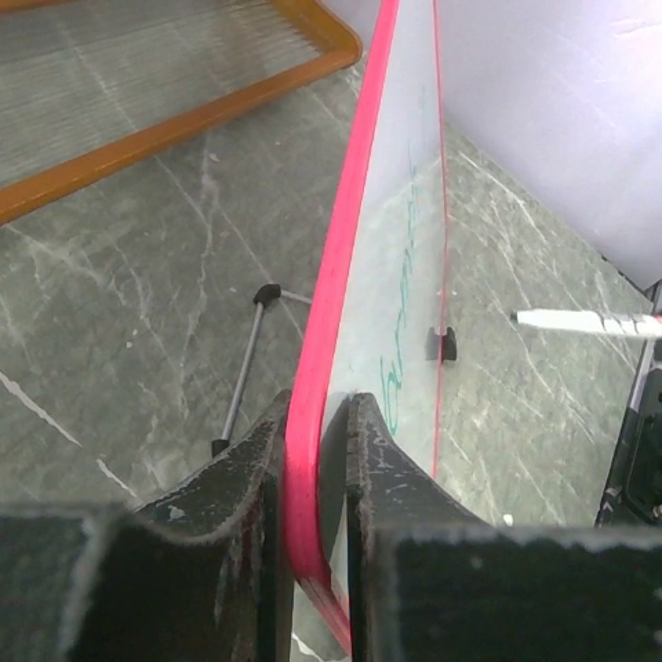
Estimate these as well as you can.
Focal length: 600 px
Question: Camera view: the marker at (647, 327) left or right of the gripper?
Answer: Right.

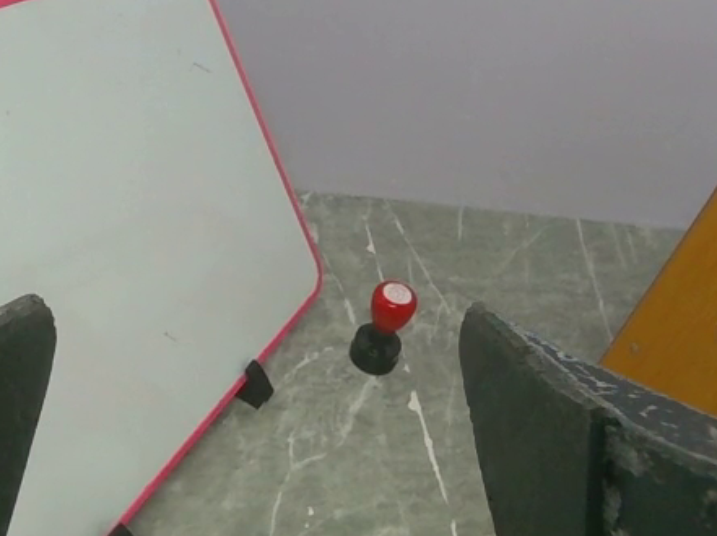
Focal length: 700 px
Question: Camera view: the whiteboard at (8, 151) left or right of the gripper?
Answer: Left.

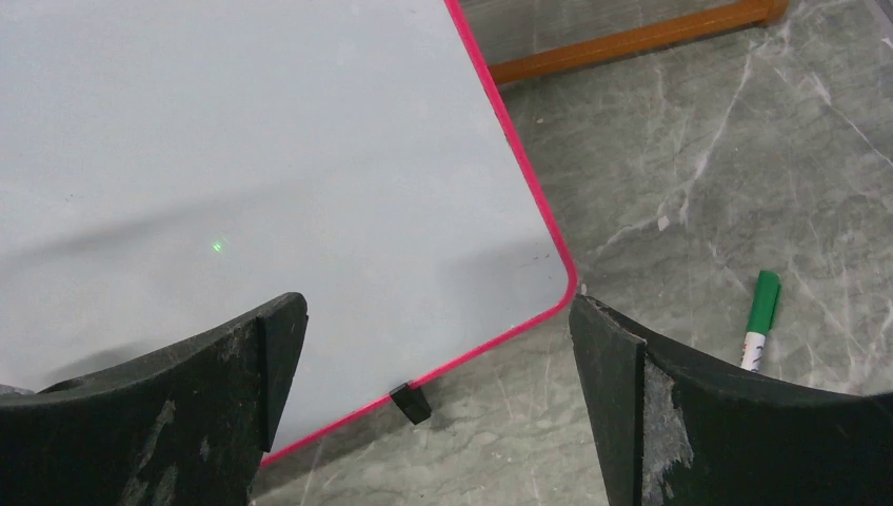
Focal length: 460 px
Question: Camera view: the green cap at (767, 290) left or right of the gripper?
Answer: Right.

